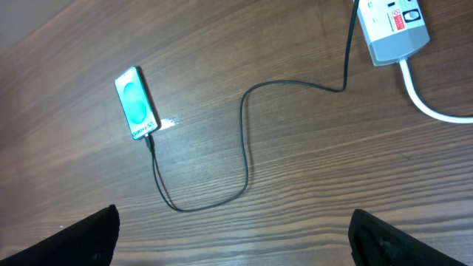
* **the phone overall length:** 14.2 cm.
